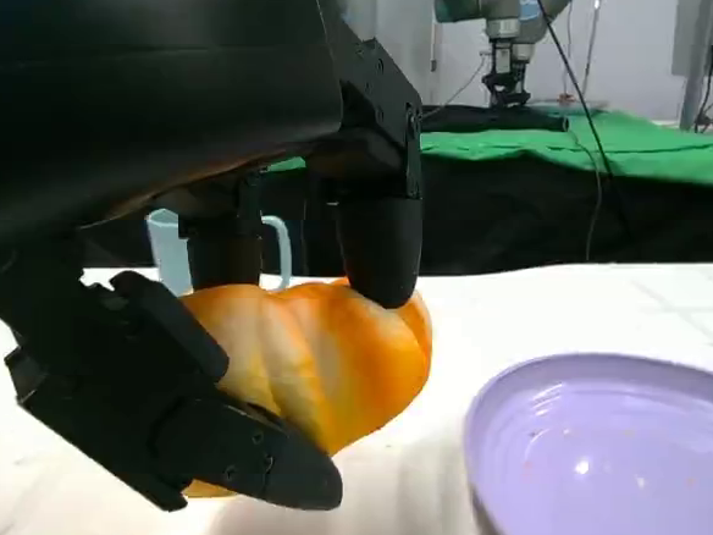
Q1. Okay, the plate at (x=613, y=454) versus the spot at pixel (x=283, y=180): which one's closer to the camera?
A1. the plate at (x=613, y=454)

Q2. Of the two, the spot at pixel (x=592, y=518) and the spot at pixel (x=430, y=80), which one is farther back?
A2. the spot at pixel (x=430, y=80)

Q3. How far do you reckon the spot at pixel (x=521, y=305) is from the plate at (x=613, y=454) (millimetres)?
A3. about 202 millimetres

